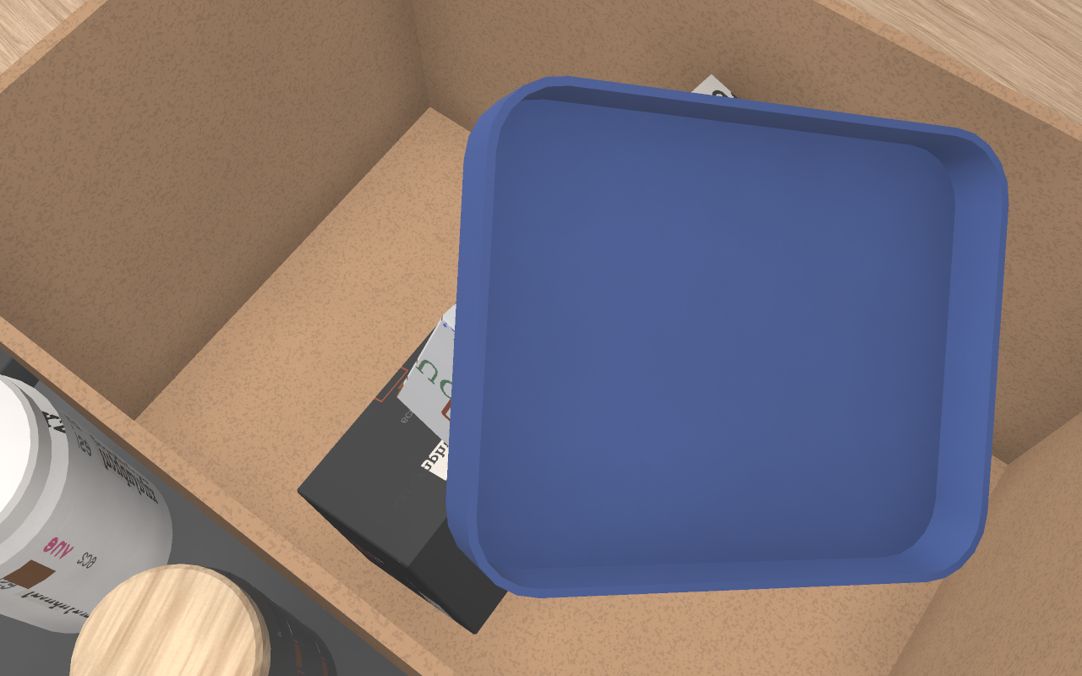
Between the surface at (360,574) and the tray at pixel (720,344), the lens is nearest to the tray at pixel (720,344).
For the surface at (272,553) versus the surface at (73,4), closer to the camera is the surface at (272,553).
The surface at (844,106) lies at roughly 38.9 cm from the camera.
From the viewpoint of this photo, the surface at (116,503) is 43.2 cm away.
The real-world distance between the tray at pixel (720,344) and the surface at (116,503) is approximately 26.8 cm.
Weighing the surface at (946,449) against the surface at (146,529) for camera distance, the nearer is the surface at (946,449).
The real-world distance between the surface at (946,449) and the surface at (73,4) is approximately 177.0 cm.
